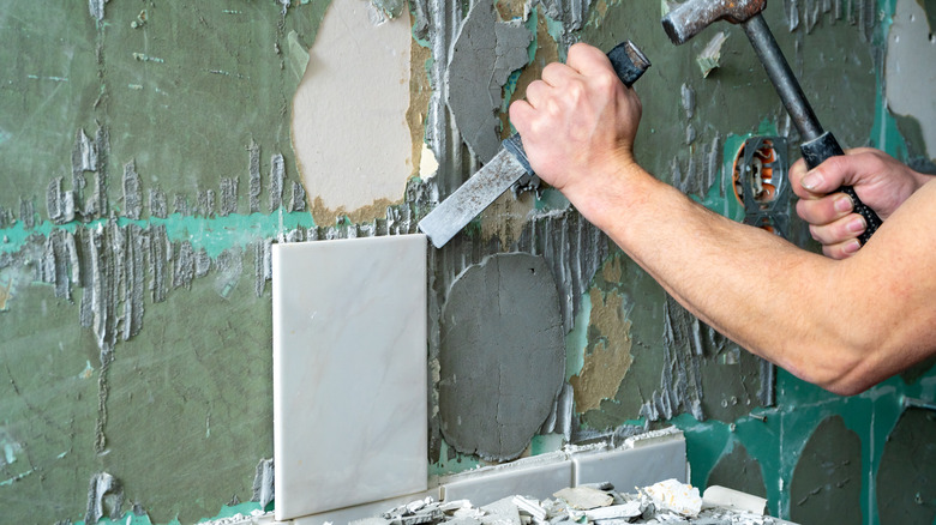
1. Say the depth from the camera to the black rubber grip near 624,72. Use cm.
101.4 cm.
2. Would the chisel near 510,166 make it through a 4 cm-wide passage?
Yes.
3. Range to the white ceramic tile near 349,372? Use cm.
101.2 cm.
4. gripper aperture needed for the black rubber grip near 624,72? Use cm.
3.4 cm.
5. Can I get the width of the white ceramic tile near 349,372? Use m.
0.127 m.
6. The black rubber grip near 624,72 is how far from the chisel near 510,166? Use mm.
126 mm.
